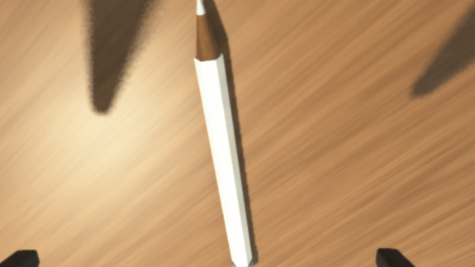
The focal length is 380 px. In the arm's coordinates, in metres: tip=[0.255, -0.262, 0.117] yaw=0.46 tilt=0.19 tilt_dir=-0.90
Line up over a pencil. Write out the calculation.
Pencil: pixel (223, 144)
Spot straight below the gripper: (209, 161)
Gap right in the image ≈ 0.005 m
Gap up in the image ≈ 0.013 m
Image right, in the arm's axes = (cos(yaw), sin(yaw)) = (cos(0.46), sin(0.46)) = (0.896, 0.444)
Image up, in the arm's axes = (-sin(yaw), cos(yaw)) = (-0.444, 0.896)
Move = gap right · image right + gap up · image up = 0.005 · (0.896, 0.444) + 0.013 · (-0.444, 0.896) = (-0.001, 0.014) m
New position = tip + move = (0.255, -0.262) + (-0.001, 0.014) = (0.254, -0.248) m
Distance to move = √((-0.001)² + 0.014²) = 0.014 m
Lined up before the move (within 0.02 m)? 0.014 < 0.02, so yes
